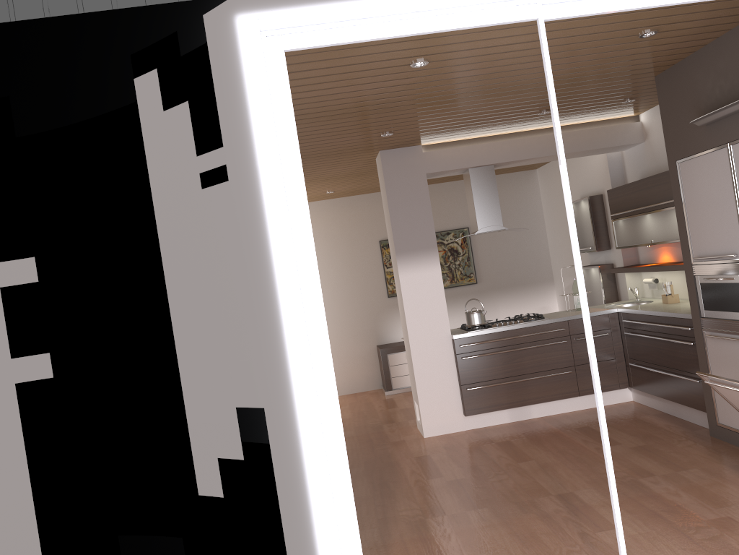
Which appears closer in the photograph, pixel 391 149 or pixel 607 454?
pixel 607 454

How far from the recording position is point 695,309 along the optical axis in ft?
15.4

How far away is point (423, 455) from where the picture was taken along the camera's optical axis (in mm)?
5402

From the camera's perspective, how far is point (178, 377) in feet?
7.90

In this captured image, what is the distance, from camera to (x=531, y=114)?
5401mm

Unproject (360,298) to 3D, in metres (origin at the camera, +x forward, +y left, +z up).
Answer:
(8.87, 0.13, -0.29)

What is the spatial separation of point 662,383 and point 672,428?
17.9 inches

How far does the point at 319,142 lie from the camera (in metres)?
5.21

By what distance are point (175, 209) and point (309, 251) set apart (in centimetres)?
53

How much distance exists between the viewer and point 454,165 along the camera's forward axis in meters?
6.00

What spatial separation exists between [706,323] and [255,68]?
3749mm

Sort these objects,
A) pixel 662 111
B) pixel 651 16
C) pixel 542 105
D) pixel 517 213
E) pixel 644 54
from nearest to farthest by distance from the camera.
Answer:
pixel 651 16, pixel 644 54, pixel 662 111, pixel 542 105, pixel 517 213

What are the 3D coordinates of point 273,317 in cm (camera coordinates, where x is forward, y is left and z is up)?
(244, 37, -15)

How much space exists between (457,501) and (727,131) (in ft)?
9.65

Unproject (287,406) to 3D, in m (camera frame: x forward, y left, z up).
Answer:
(2.44, 0.31, -0.49)

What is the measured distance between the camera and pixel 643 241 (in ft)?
19.2

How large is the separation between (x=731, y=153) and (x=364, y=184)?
4.59 metres

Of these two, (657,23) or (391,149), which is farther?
(391,149)

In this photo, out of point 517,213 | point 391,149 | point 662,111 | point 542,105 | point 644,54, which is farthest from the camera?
point 517,213

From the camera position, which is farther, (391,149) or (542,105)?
(391,149)

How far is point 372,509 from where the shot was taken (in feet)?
14.3

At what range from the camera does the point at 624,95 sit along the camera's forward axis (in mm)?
5210

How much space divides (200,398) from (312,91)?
2113mm
